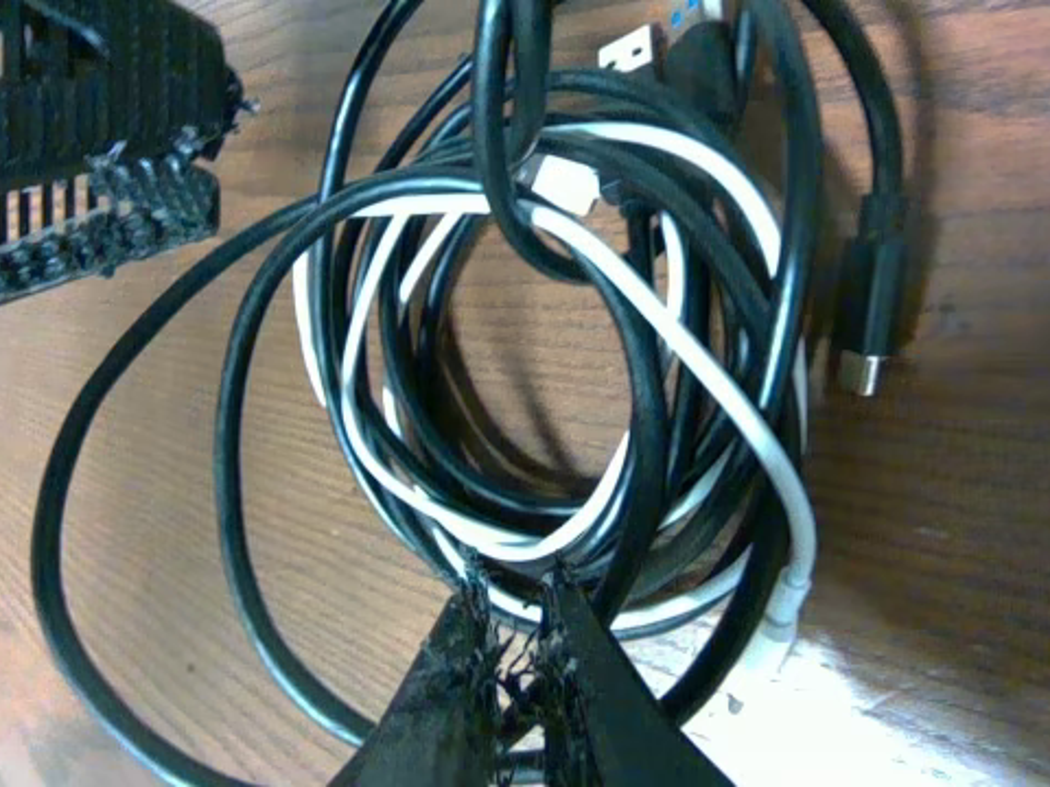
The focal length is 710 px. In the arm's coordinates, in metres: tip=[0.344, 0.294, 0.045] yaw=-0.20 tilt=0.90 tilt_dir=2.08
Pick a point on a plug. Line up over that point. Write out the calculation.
Plug: at (873, 263)
Spot straight below the gripper: (646, 623)
Offset right in the image ~ 0.042 m
Offset up in the image ~ 0.058 m
Image right, in the arm's axes = (cos(yaw), sin(yaw)) = (cos(-0.20), sin(-0.20)) = (0.980, -0.199)
Image up, in the arm's axes = (-sin(yaw), cos(yaw)) = (0.199, 0.980)
Move = offset right * image right + offset up * image up = 0.042 * (0.980, -0.199) + 0.058 * (0.199, 0.980) = (0.053, 0.048) m
Target = tip + move = (0.344, 0.294) + (0.053, 0.048) = (0.397, 0.342) m
Length of the move = sqrt(0.053**2 + 0.048**2) = 0.072 m
Lined up already (within 0.02 m)? 0.072 >= 0.02, so no
